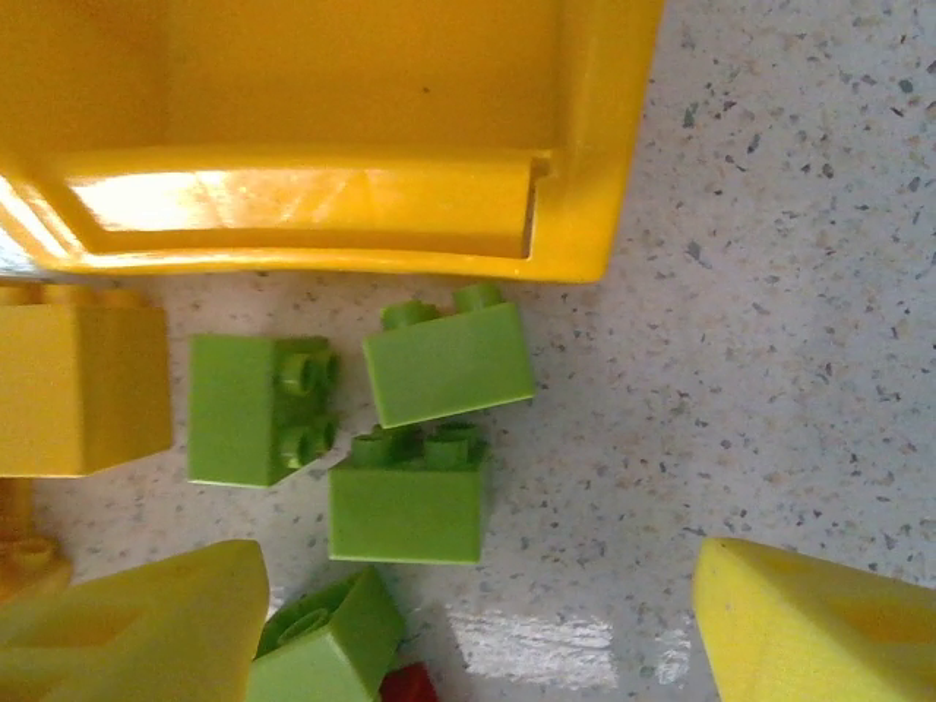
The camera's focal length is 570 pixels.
Query: Quick one: left or right to line the gripper up with the yellow brick near (81, 385)?
A) right
B) left
Result: B
Query: Need to move the gripper toward the yellow bin near (322, 206) — which way sideways should it go?
A) left
B) right
Result: A
Query: With respect to the image's vertical axis, is the yellow bin near (322, 206) displaced down or up from the yellow brick near (81, 385)?
A) down
B) up
Result: B
